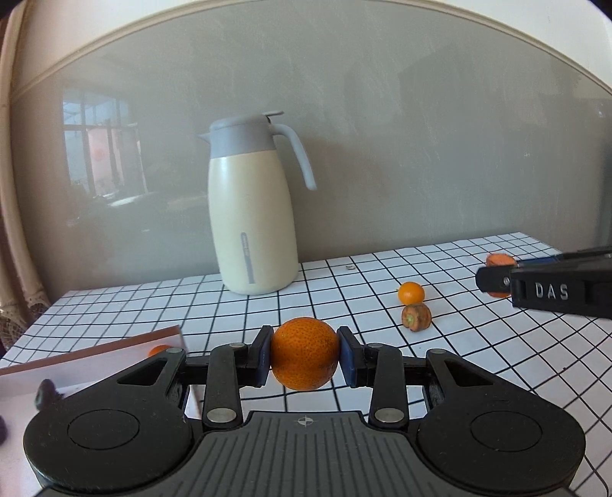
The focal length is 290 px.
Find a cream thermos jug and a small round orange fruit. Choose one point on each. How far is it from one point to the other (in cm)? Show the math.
Cream thermos jug: at (251, 218), depth ~ 40.5 cm
Small round orange fruit: at (411, 293), depth ~ 36.5 cm
Offset across the image ~ 24.5 cm
Depth offset = 40.5 - 36.5 = 4.0 cm
Total distance = sqrt(offset across the image**2 + depth offset**2) = sqrt(24.5**2 + 4.0**2) = 24.8 cm
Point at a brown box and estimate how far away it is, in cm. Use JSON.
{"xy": [96, 358], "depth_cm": 25.8}
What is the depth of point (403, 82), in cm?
47.1
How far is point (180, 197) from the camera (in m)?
0.512
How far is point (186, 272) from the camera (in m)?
0.564
